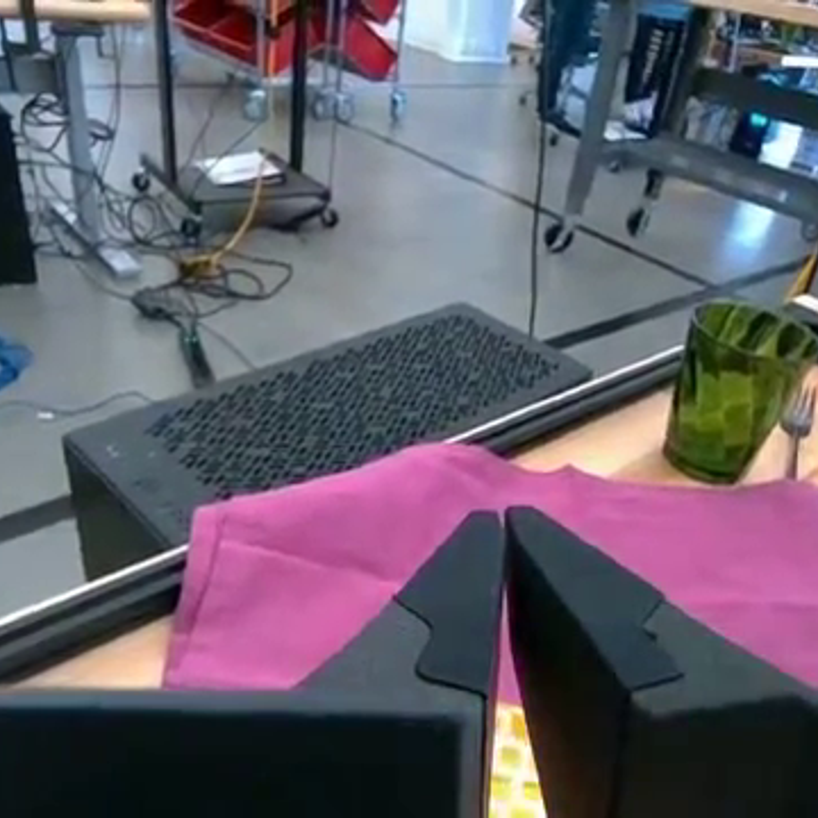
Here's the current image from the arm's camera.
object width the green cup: 3.0 inches
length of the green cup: 5.3 inches
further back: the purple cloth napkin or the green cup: the green cup
